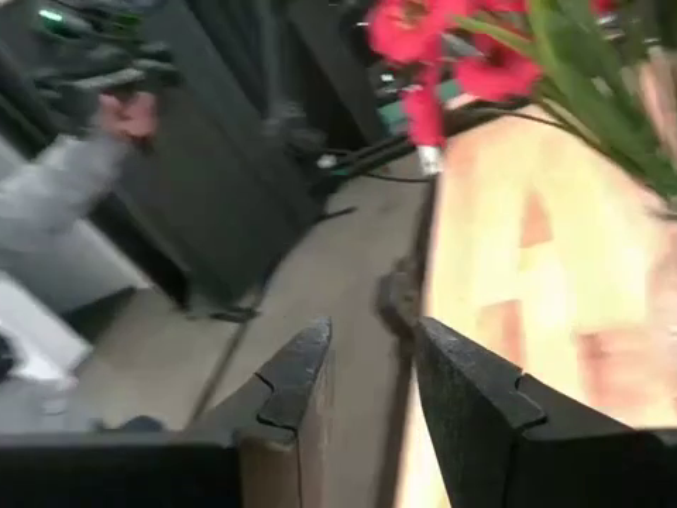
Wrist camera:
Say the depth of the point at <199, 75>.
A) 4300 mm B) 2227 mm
B) 2227 mm
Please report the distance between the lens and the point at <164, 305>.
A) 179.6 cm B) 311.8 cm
B) 311.8 cm
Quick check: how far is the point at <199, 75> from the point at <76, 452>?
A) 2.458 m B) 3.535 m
A) 2.458 m
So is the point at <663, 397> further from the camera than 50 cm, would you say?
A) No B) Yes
A) No
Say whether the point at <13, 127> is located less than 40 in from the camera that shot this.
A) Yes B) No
B) No
